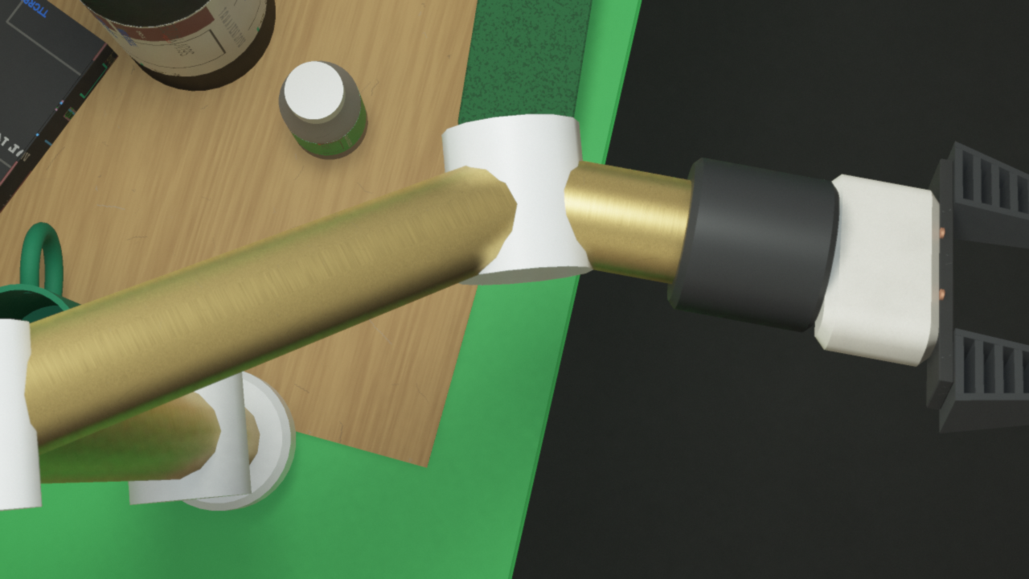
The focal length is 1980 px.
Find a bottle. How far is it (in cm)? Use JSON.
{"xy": [323, 109], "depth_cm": 101.2}
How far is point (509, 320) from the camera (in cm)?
109.3
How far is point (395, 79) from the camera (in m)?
1.10
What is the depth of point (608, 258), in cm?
81.8
